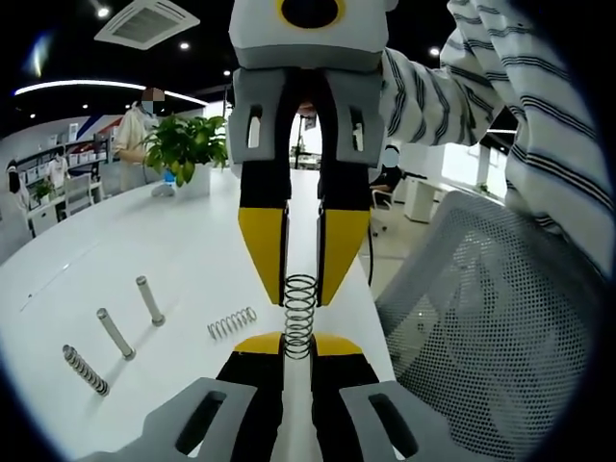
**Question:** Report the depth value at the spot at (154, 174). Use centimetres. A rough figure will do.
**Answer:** 112 centimetres

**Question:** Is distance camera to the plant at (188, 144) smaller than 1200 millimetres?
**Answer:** yes

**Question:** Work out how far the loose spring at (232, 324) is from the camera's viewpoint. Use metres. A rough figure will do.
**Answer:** 0.19 metres

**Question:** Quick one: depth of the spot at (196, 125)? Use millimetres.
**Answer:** 546 millimetres

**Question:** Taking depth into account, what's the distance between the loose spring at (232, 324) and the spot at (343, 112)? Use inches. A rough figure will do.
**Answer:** 8 inches

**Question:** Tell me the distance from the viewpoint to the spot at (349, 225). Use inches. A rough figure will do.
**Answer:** 3 inches

